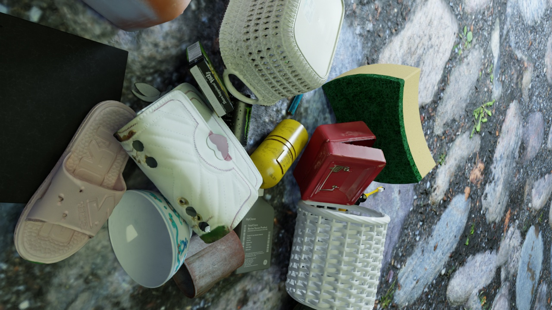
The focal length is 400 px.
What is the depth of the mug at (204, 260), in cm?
67.7
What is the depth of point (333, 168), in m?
0.739
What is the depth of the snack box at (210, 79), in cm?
60.7
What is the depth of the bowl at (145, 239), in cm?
59.0
